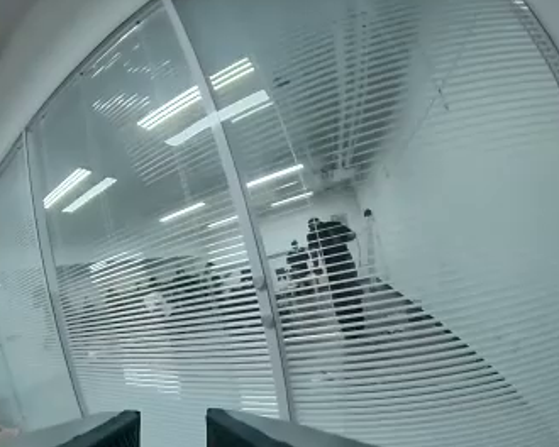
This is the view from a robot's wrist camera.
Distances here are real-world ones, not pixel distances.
Checking: how far is the spot at pixel (302, 204) from the spot at pixel (9, 375)? approximately 241.1 cm
Depth difference? the spot at pixel (129, 198) vs. the spot at pixel (302, 204). approximately 12.0 cm
Distance between the spot at pixel (70, 303) and the spot at pixel (170, 188) please approximately 78.1 cm
depth from camera for the spot at pixel (9, 375) approximately 99.0 cm
How far away from the viewer does the spot at pixel (78, 347) sit? approximately 85.6 cm
Is the distance from the camera to the spot at pixel (170, 188) greater than the distance to the spot at pixel (36, 276)? Answer yes or no. no
I'd like the distance from the camera to the spot at pixel (70, 303). approximately 88.9 cm
